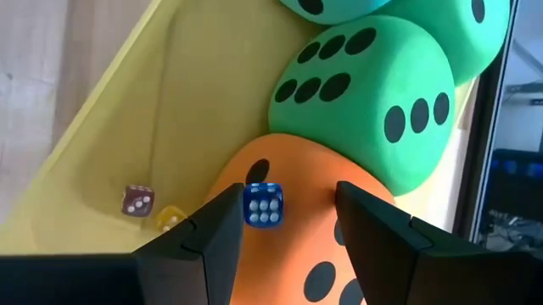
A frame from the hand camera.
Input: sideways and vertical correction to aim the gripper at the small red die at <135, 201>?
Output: 8.0 centimetres to the left; 1.9 centimetres down
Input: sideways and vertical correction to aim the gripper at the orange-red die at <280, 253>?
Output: 0.6 centimetres to the left; 1.8 centimetres down
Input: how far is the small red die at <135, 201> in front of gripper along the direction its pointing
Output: 3.0 centimetres
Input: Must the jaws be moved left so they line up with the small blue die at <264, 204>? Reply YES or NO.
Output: YES
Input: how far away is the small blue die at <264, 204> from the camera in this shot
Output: 10.1 centimetres
